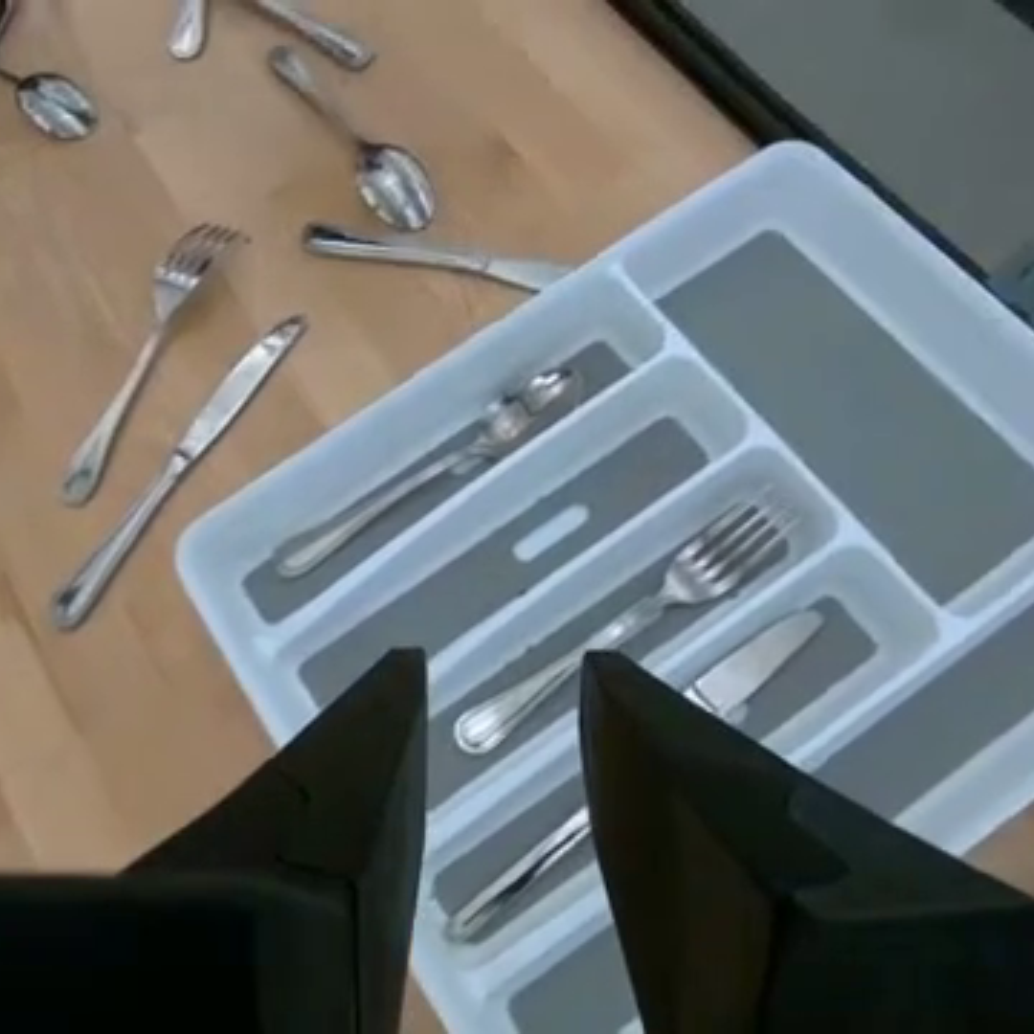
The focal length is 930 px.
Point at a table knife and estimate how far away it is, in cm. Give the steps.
Position in the image: (78, 593)
Opposite edges: (56, 625), (291, 317)
Size in pixels = √((291 - 56)² + (625 - 317)²) = 387 px
Physical size ≈ 21.3 cm
Depth = focal length × physical size / size in pixels = 930 × 21.3 / 387 = 51.2 cm
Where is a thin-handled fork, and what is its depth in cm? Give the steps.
Position in the image: (179, 274)
Opposite edges: (64, 482), (217, 225)
Size in pixels = √((217 - 64)² + (482 - 225)²) = 299 px
Physical size ≈ 18.0 cm
Depth = focal length × physical size / size in pixels = 930 × 18.0 / 299 = 56.0 cm
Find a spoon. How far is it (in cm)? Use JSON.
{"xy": [392, 173], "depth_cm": 55.6}
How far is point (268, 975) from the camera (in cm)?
3.8
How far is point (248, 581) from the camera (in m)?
0.479
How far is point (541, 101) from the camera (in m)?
0.569
